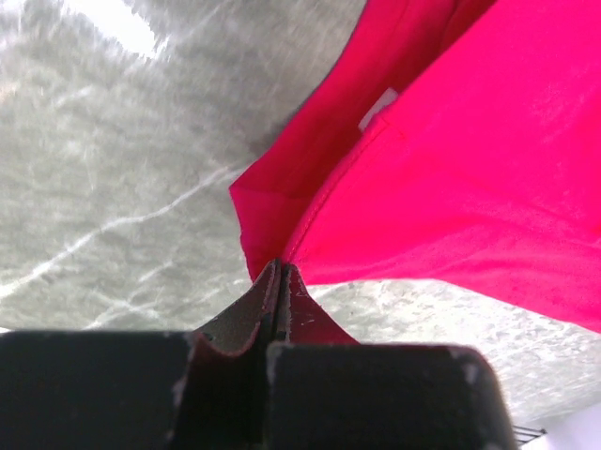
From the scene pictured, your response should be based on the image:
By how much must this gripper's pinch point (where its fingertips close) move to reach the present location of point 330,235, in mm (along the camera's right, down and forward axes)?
(24, -13, 71)

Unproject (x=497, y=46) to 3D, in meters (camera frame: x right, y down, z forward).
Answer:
(0.091, -0.083, 0.167)

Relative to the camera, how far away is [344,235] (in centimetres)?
22.3

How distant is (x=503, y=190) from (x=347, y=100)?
120 mm

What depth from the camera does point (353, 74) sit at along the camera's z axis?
0.574 feet

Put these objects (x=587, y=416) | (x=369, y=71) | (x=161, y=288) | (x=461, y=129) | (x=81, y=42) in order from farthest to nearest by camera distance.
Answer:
(x=587, y=416)
(x=161, y=288)
(x=461, y=129)
(x=369, y=71)
(x=81, y=42)

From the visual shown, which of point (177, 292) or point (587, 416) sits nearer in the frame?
point (177, 292)

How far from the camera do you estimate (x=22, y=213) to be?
0.618 ft

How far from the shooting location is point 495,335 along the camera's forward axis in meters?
0.407

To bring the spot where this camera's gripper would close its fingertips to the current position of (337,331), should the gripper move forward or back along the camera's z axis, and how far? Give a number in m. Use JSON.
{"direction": "back", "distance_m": 0.069}

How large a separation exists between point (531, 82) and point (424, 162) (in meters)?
0.063

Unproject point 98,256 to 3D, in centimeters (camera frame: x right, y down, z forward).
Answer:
(-12.0, 1.7, 21.8)

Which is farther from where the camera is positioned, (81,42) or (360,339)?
(360,339)

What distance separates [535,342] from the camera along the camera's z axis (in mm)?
448

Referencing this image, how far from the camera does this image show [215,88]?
6.58 inches

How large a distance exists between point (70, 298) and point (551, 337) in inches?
20.12

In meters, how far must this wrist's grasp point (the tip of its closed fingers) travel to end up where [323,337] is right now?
0.072

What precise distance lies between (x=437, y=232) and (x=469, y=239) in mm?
28

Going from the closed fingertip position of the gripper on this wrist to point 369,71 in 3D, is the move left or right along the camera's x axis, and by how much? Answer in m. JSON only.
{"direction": "right", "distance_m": 0.040}

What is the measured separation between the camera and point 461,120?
0.638 feet

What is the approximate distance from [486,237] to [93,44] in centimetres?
25.0

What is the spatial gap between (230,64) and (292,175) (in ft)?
0.206

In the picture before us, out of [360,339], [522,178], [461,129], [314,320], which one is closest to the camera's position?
[314,320]

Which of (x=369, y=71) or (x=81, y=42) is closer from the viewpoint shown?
(x=81, y=42)

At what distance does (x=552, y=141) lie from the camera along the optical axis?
0.669 feet

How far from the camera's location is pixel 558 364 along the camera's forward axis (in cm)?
51.9

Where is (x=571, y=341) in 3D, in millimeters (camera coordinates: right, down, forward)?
(353, 149, 471)
